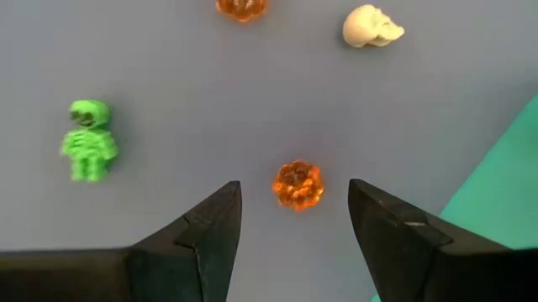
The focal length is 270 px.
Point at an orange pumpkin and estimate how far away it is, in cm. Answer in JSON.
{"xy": [298, 184], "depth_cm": 12.9}
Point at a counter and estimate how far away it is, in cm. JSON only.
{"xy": [186, 101], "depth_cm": 12.1}
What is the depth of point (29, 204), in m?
0.126
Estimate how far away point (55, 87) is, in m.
0.115
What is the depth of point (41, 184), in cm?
12.4
